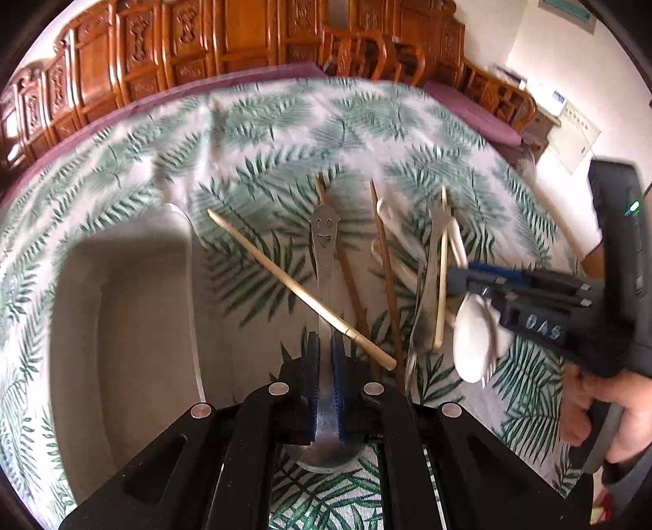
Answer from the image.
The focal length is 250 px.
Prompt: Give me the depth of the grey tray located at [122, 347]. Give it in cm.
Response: about 13.4 centimeters

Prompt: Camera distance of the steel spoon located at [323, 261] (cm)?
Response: about 15.9 centimeters

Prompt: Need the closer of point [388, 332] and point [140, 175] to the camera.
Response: point [388, 332]

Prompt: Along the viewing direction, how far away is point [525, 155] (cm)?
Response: about 103.9 centimeters

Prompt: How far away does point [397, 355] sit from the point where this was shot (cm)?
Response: about 16.1 centimeters

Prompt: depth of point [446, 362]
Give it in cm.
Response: about 16.1 centimeters

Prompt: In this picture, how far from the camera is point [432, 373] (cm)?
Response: about 15.6 centimeters

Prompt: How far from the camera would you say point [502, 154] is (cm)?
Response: about 78.7 centimeters

